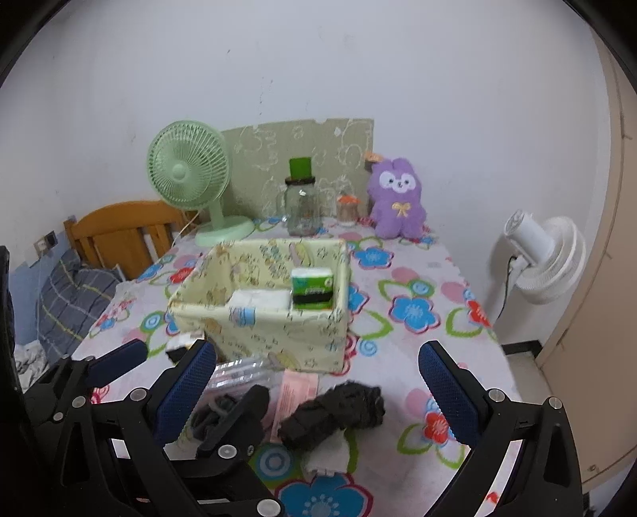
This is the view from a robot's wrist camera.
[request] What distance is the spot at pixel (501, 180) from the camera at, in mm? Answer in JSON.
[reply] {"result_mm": 556}
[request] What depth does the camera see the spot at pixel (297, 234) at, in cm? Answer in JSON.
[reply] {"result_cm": 59.0}
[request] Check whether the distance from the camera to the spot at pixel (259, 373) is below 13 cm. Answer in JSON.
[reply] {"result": false}
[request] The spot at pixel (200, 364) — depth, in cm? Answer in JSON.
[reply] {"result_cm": 9.2}
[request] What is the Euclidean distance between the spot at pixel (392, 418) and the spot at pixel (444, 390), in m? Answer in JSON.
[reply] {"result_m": 0.172}
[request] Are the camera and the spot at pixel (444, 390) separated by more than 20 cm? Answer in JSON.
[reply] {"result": false}
